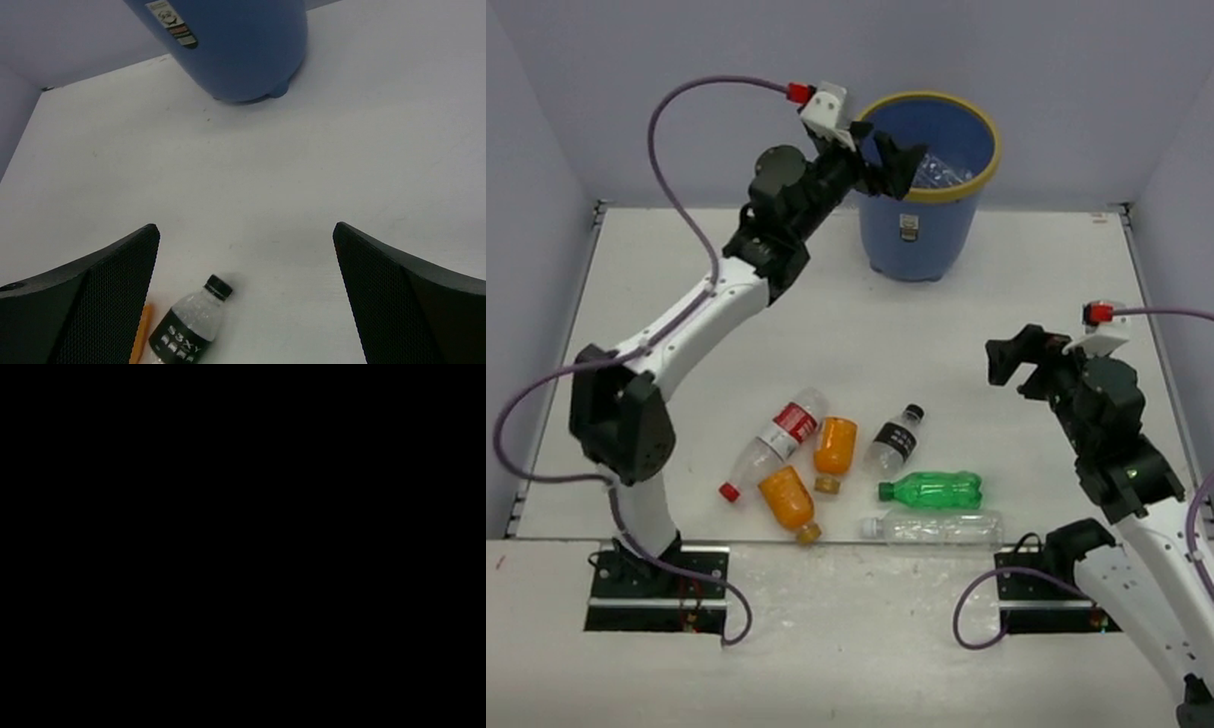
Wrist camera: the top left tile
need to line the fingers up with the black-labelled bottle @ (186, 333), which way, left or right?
The black-labelled bottle @ (186, 333)? left.
